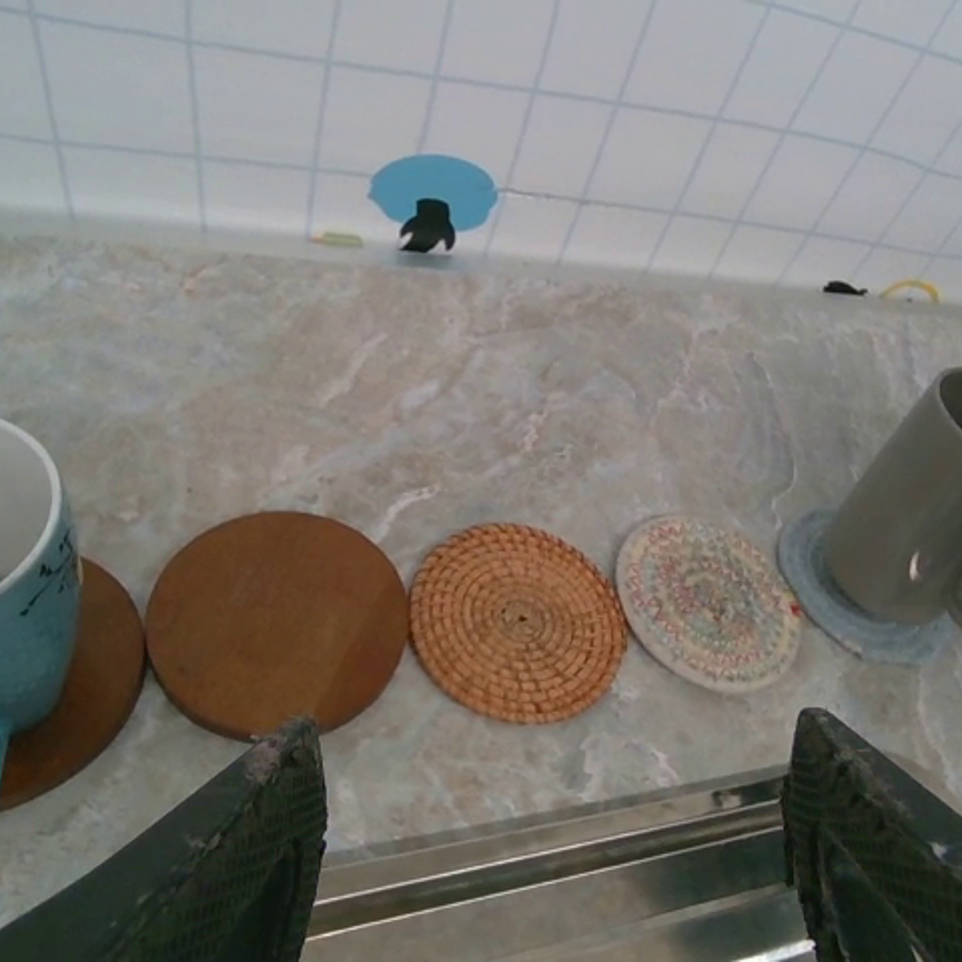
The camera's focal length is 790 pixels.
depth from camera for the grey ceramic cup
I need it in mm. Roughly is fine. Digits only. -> 361
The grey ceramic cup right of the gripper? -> yes
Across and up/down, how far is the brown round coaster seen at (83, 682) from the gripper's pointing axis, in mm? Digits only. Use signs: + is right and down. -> [-179, 131]
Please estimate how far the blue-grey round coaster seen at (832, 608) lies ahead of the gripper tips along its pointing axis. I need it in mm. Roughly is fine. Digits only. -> 287
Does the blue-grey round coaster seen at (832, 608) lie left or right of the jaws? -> right
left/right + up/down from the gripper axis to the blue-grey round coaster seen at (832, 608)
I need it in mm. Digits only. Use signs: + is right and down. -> [158, 189]
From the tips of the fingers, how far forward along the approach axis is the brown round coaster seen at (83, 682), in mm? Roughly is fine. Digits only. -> 160
